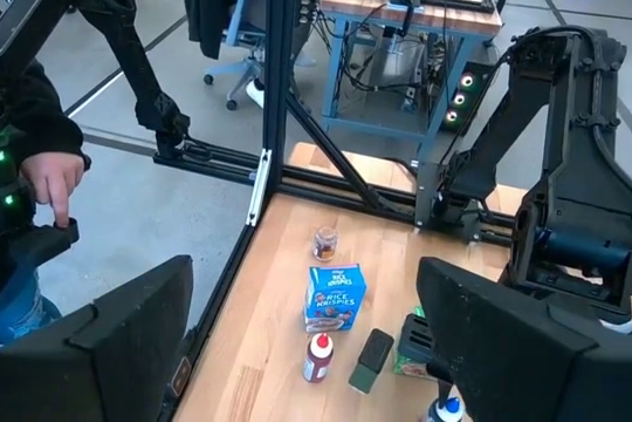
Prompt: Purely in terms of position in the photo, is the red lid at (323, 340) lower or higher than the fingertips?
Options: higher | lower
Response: lower

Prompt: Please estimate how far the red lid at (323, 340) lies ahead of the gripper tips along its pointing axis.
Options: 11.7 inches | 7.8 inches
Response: 11.7 inches

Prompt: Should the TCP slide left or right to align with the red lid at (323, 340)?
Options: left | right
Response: right

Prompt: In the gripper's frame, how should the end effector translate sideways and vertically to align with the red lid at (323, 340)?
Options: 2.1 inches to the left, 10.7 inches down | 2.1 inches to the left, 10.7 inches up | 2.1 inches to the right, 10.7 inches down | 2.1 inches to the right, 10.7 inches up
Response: 2.1 inches to the right, 10.7 inches down

